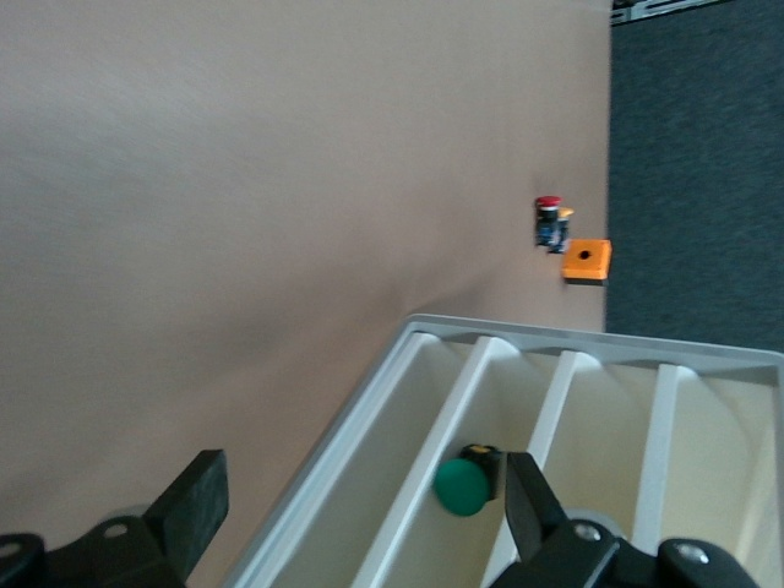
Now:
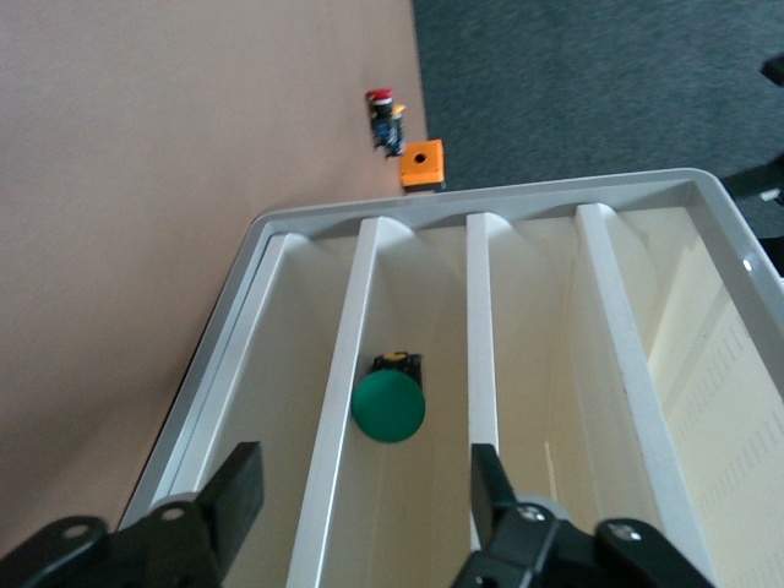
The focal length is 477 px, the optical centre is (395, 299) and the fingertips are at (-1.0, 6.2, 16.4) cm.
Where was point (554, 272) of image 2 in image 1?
[639, 410]
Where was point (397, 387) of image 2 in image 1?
[471, 474]
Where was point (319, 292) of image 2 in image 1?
[440, 380]
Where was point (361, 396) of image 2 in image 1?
[444, 473]
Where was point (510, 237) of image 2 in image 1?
[598, 375]
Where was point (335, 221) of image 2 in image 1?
[462, 331]
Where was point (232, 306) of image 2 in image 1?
[370, 382]
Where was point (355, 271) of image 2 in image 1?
[462, 376]
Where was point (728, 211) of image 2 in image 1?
out of view
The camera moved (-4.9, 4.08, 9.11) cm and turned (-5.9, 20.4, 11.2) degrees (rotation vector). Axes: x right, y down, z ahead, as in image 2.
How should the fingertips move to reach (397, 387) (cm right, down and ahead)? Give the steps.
Match in image 1: (471, 474)
Lens distortion: small
With the camera's turn undone = (471, 474) rotated by (5.9, -20.4, -11.2) degrees = (328, 418)
Disparity in x = 328 - 397 = -69 px
Pixels from centre = 328 - 395 = -67 px
Depth = (focal length * move right - pixels from centre * move ahead) / disparity = (477 * (-4.9) - (-67) * 9.11) / (-69) = (-2337.3 - (-610.37)) / (-69) = -1726.93 / (-69) = 25.0 cm
Right of the camera = (x - centre x) * depth / focal length = (397 - 395) * 25.0 / 477 = 0.1 cm
Down from the camera = (y - centre y) * depth / focal length = (387 - 299) * 25.0 / 477 = 4.6 cm
From the fingertips = (right, down, depth) - fingertips = (0.1, 4.6, 25.0) - (-1.0, 6.2, 16.4) = (1.1, -1.6, 8.6) cm
Between the fingers? no
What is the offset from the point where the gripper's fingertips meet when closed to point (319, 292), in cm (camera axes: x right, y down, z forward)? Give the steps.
Match in image 1: (440, 380)
Lens distortion: small
With the camera's turn undone = (440, 380) rotated by (5.9, -20.4, -11.2) degrees = (279, 338)
Disparity in y = 338 - 292 = 46 px
Pixels from centre = 338 - 299 = 39 px
Depth = (focal length * move down - pixels from centre * move ahead) / disparity = (477 * 4.08 - 39 * 9.11) / 46 = (1946.16 - 355.29) / 46 = 1590.87 / 46 = 34.6 cm
Right of the camera = (x - centre x) * depth / focal length = (319 - 395) * 34.6 / 477 = -5.5 cm
Down from the camera = (y - centre y) * depth / focal length = (292 - 299) * 34.6 / 477 = -0.5 cm
From the fingertips = (right, down, depth) - fingertips = (-5.5, -0.5, 34.6) - (-1.0, 6.2, 16.4) = (-4.5, -6.7, 18.2) cm
Between the fingers? no
